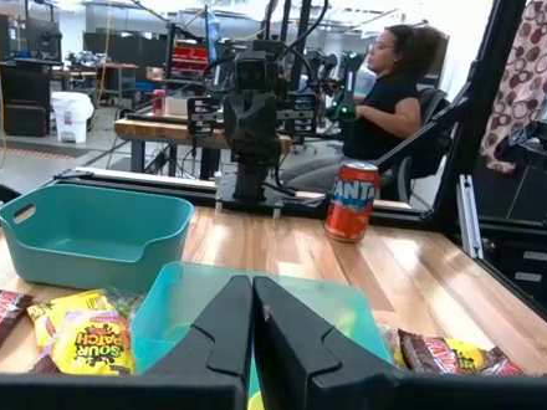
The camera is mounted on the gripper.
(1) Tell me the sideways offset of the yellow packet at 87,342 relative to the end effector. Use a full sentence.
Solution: The horizontal offset in the image from the tool tip to the yellow packet at 87,342 is 117 millimeters left.
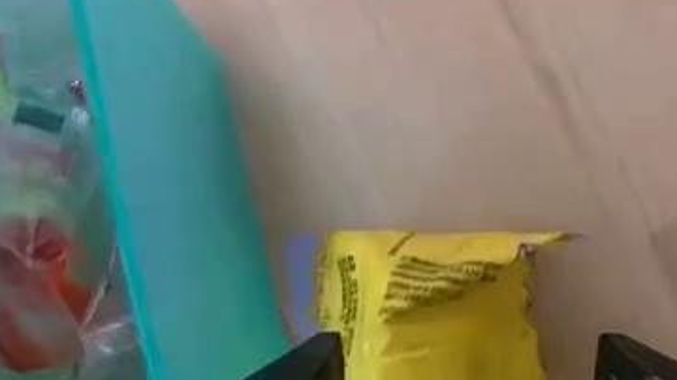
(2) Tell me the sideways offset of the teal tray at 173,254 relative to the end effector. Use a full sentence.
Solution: The horizontal offset in the image from the tool tip to the teal tray at 173,254 is 52 millimeters left.
